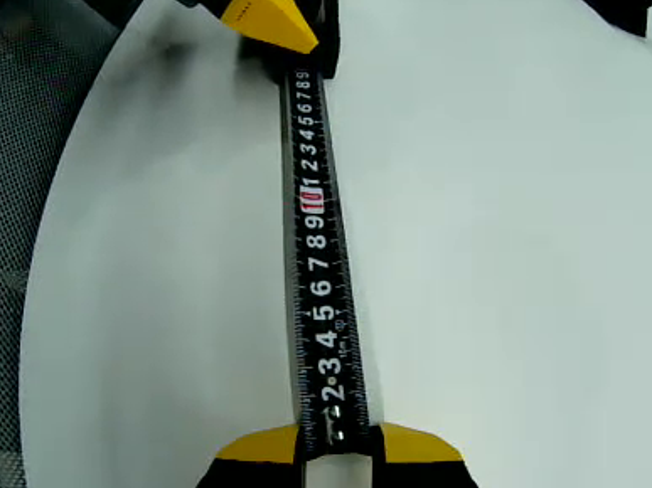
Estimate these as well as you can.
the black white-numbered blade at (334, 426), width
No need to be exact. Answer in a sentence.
The black white-numbered blade at (334, 426) has a width of 2cm.
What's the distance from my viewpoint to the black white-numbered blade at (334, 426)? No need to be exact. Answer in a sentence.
In camera coordinates, the black white-numbered blade at (334, 426) has a depth of 11cm.
